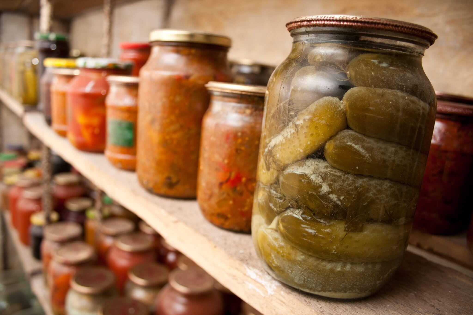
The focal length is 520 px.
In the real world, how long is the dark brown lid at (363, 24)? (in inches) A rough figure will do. around 3 inches
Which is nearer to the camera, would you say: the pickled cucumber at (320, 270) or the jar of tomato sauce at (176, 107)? the pickled cucumber
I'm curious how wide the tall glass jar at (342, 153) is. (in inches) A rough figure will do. around 4 inches
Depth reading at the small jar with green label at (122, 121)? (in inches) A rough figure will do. around 23 inches
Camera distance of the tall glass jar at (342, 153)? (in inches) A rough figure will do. around 12 inches
